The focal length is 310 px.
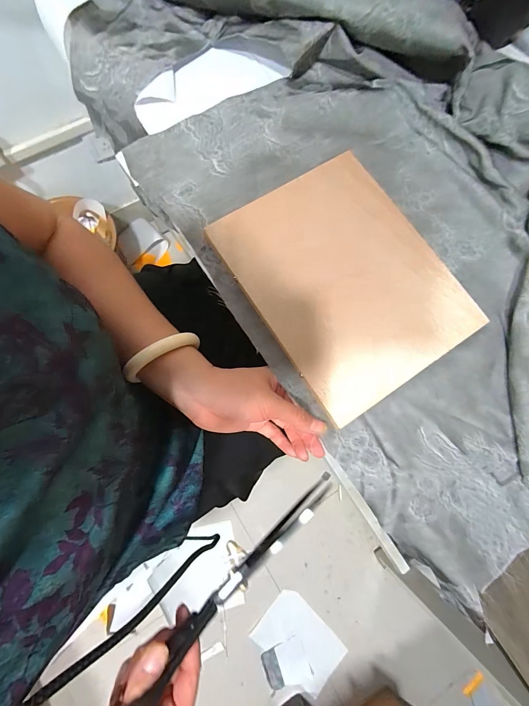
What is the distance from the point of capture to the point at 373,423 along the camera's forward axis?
1.062 ft

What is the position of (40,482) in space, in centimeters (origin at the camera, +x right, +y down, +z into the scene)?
(-12.0, 6.9, 16.8)

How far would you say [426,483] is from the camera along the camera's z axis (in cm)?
31.4

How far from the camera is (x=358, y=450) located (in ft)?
1.052

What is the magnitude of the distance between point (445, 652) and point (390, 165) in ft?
3.872

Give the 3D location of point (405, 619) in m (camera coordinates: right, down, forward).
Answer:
(0.400, 0.755, 0.888)

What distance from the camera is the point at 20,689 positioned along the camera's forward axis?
6.38 inches

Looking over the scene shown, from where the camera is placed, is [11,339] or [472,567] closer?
[11,339]

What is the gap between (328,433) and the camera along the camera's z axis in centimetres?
31.6

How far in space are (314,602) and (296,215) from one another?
106.2 centimetres

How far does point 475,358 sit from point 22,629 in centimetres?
42.2

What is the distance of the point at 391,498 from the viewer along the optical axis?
0.311m

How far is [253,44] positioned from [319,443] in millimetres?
481

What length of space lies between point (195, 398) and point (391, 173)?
36.2 centimetres

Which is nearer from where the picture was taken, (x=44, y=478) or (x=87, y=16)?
(x=44, y=478)

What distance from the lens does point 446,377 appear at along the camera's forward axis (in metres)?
0.339

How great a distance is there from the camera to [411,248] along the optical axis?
14.04 inches

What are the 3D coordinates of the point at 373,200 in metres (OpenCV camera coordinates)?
(0.128, -0.179, 0.368)

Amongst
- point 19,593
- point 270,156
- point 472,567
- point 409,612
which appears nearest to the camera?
point 19,593

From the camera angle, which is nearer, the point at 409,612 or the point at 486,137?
the point at 486,137

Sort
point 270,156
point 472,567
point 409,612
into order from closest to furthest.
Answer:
point 472,567
point 270,156
point 409,612

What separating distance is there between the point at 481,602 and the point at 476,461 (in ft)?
0.410

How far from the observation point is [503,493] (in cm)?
31.2
